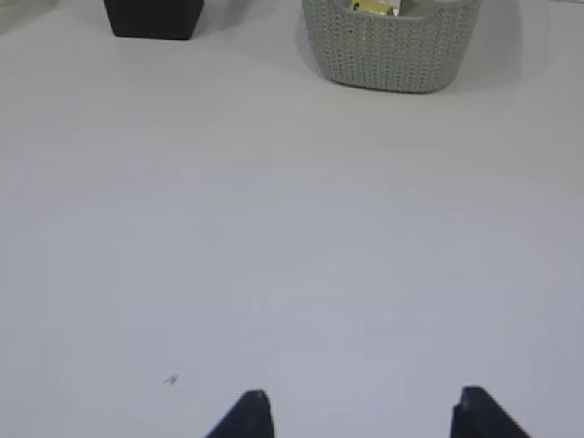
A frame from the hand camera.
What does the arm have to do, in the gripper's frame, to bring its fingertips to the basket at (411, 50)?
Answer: 51 millimetres right, then 33 millimetres up, then 436 millimetres forward
